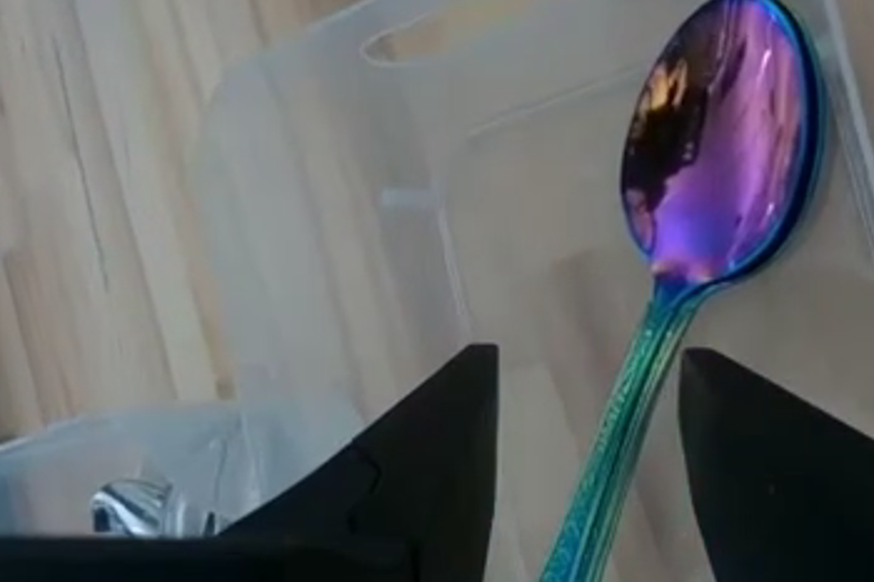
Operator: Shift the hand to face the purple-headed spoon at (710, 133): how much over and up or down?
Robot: right by 0.030 m and up by 0.019 m
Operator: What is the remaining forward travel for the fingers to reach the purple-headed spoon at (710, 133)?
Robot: 0.084 m
